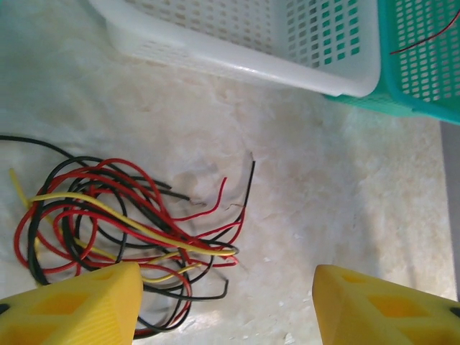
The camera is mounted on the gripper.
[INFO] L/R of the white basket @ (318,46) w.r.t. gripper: right
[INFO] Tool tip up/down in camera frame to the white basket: up
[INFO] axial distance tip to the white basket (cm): 26.7
